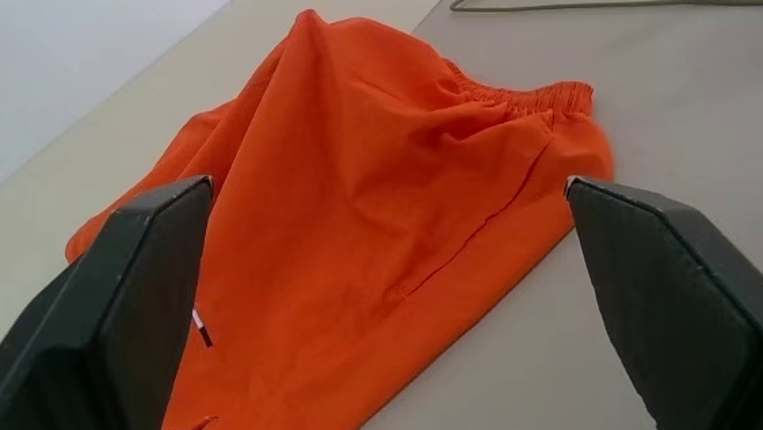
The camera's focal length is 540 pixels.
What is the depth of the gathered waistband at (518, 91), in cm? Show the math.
Physical size ≈ 9.3 cm
Edge pixels: (456, 81), (591, 103)
Size in pixels = √((591 − 456)² + (103 − 81)²) = 137 px
Depth = focal length × physical size ÷ size in pixels = 540 × 9.3 ÷ 137 = 36.7 cm
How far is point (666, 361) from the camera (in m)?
0.075
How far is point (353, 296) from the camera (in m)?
0.304
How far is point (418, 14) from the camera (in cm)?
57.8
